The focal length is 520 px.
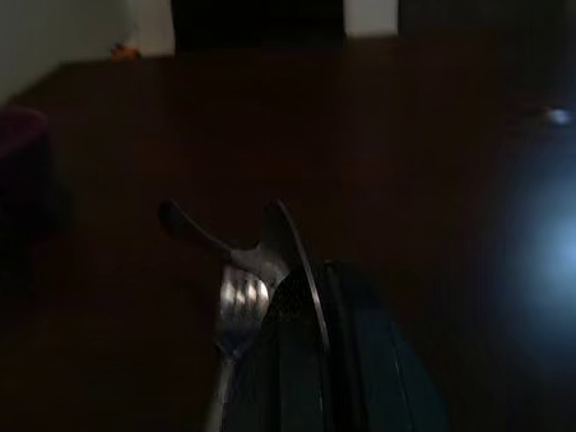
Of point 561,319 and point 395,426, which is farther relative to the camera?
point 561,319

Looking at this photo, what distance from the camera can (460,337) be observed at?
227mm

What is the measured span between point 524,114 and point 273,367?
39.0 cm

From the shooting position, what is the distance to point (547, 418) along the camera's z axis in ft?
0.629

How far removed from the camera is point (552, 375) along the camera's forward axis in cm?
20.7

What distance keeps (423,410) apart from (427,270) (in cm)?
20.0

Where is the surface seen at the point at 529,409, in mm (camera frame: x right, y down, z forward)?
(90, 72, 195)

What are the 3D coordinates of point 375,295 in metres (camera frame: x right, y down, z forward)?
(0.015, 0.014, 0.089)

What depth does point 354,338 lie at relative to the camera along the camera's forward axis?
80 millimetres

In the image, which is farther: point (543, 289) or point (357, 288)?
point (543, 289)

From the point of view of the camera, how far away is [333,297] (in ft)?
0.287

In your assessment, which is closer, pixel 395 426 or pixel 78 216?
pixel 395 426

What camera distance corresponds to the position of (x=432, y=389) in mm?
76

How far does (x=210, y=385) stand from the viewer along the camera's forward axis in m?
0.216

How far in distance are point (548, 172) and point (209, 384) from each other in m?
0.249

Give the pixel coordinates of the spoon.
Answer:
(254,260)

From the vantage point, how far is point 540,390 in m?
0.202

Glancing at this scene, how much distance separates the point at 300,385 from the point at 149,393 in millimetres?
166
